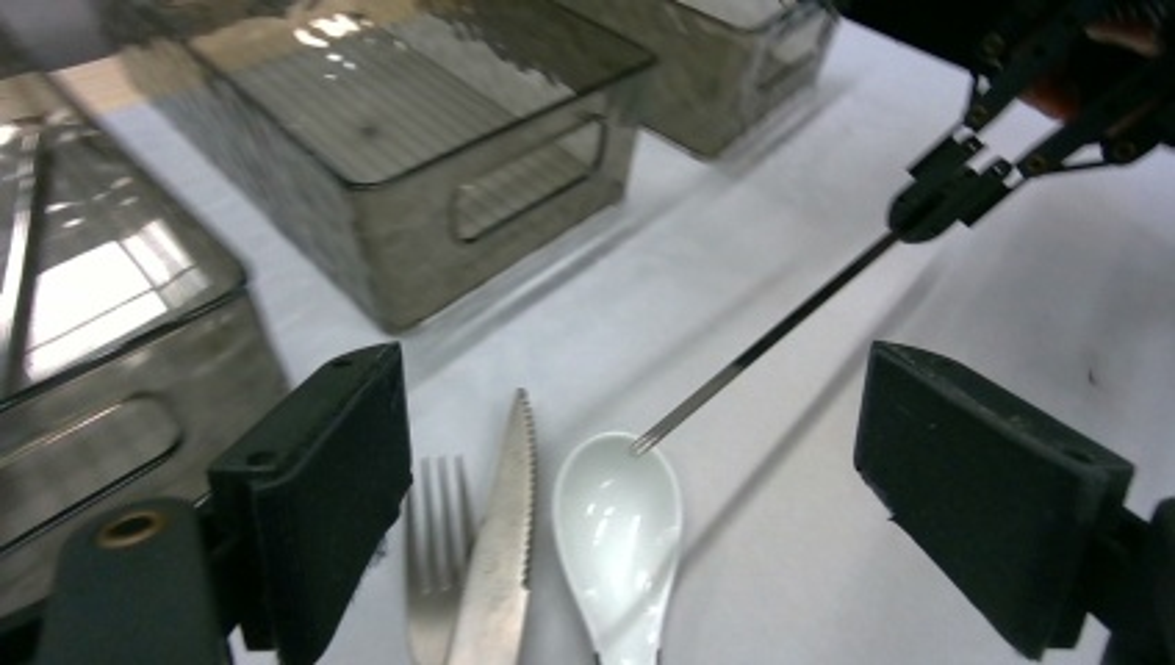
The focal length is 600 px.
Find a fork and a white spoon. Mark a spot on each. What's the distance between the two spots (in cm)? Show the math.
Fork: pixel (439, 511), depth ~ 20.3 cm
White spoon: pixel (619, 494), depth ~ 21.3 cm
Gap in the image plane ~ 6.1 cm
Depth gap = 21.3 - 20.3 = 1.0 cm
Straight-line distance = sqrt(gap in the image plane**2 + depth gap**2) = sqrt(6.1**2 + 1.0**2) = 6.2 cm
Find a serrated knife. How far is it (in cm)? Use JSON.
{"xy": [491, 616], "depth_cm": 17.7}
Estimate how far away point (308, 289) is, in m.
0.257
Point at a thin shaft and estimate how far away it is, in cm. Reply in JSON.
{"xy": [866, 256], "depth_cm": 30.5}
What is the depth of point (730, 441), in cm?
23.4
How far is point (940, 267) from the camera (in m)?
0.315
